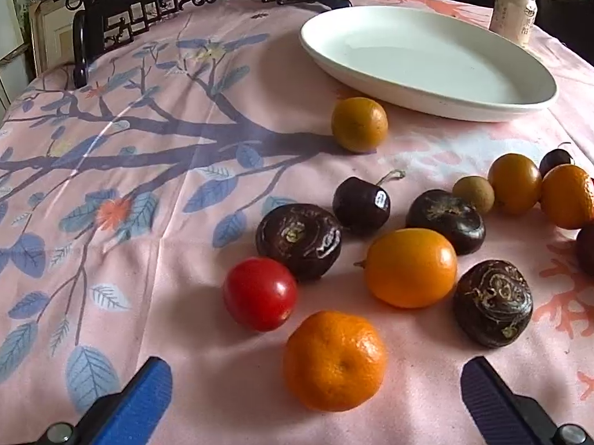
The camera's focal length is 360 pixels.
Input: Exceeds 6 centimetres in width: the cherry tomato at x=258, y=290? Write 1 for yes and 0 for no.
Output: 0
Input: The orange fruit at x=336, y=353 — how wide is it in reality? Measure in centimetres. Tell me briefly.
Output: It measures about 3.6 centimetres.
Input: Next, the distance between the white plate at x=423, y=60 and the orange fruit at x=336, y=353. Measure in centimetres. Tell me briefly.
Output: It comes to 32.5 centimetres.
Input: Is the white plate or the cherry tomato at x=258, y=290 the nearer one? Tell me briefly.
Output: That's the cherry tomato.
